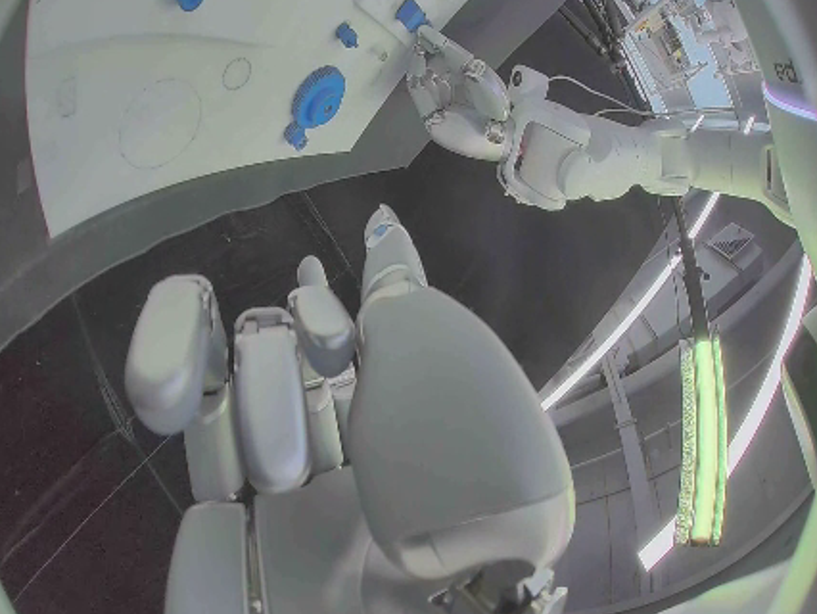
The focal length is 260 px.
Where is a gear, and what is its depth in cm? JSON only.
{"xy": [319, 98], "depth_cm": 21.9}
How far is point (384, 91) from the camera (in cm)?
32.4
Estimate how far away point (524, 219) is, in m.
0.889
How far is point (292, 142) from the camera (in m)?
0.247
